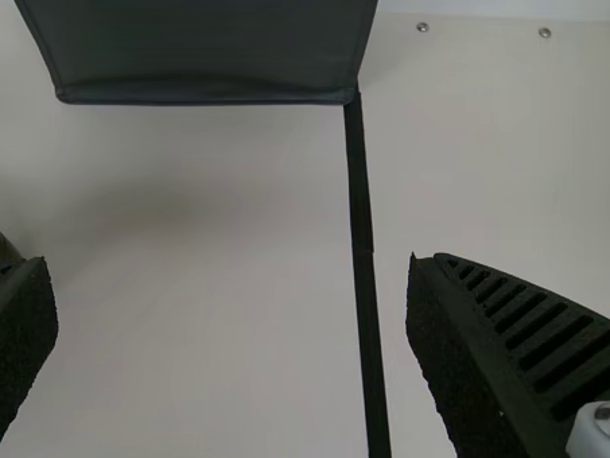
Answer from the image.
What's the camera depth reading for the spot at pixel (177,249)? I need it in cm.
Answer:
45.7
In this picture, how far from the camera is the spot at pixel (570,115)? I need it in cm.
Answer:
56.8
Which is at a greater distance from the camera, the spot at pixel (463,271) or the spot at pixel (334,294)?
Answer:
spot at pixel (334,294)
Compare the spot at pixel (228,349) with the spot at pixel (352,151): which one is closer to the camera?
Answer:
spot at pixel (228,349)
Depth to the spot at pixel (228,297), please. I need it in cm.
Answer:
44.3
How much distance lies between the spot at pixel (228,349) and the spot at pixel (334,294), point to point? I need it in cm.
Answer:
10.1
